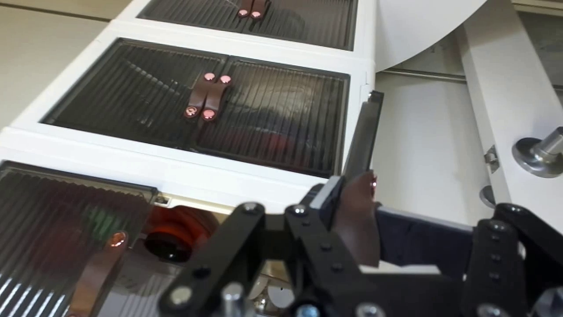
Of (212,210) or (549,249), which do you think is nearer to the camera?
(549,249)

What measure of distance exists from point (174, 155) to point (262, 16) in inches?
13.37

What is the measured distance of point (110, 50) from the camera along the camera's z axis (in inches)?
19.94

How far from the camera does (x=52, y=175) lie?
366 mm

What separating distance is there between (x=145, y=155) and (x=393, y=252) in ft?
1.065

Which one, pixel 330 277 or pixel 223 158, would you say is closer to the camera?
pixel 330 277

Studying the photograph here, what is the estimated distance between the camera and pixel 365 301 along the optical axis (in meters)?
0.075

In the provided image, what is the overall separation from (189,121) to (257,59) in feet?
0.517

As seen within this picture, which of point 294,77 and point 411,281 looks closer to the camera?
point 411,281

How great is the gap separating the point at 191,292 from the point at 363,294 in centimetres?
4.4

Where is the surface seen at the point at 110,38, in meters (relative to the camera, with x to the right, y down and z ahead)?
(-0.276, -0.194, 0.522)

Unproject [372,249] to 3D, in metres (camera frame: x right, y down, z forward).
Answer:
(0.035, 0.035, 0.125)

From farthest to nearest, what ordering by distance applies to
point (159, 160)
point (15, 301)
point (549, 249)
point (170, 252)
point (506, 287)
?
point (170, 252) → point (159, 160) → point (15, 301) → point (549, 249) → point (506, 287)

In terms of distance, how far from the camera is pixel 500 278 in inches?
3.21

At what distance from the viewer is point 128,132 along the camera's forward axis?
1.328 feet

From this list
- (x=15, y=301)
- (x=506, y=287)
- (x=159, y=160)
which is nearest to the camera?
(x=506, y=287)

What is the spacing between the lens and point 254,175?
36.6 centimetres

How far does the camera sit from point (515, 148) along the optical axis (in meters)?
0.632

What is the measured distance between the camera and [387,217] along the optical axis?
131 millimetres

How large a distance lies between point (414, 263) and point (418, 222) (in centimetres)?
1.8

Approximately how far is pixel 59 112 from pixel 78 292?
250 mm

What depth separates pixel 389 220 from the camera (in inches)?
5.10

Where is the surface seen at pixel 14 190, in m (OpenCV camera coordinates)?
(-0.296, 0.035, 0.357)
